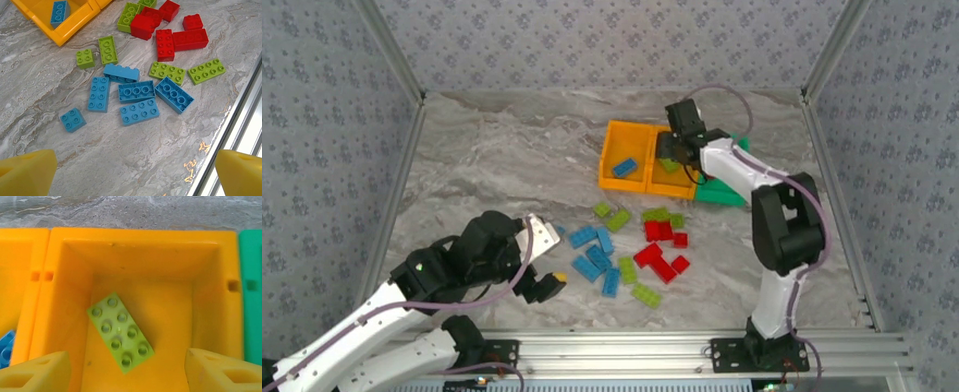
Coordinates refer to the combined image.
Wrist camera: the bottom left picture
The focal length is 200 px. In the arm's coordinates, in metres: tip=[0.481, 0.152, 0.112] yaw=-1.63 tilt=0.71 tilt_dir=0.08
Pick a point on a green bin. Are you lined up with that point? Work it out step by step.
Green bin: at (250, 305)
Where the gripper would land, going straight down: (137, 350)
Gap right in the image ≈ 0.068 m
Gap up in the image ≈ 0.026 m
Image right, in the arm's axes = (cos(yaw), sin(yaw)) = (cos(-1.63), sin(-1.63)) = (-0.059, -0.998)
Image up, in the arm's axes = (-sin(yaw), cos(yaw)) = (0.998, -0.059)
Move = gap right × image right + gap up × image up = 0.068 × (-0.059, -0.998) + 0.026 × (0.998, -0.059) = (0.022, -0.069) m
Target = tip + move = (0.481, 0.152) + (0.022, -0.069) = (0.503, 0.083) m
Length of the move = √(0.022² + (-0.069)²) = 0.072 m
Lined up (within 0.02 m)? 0.072 ≥ 0.02, so no
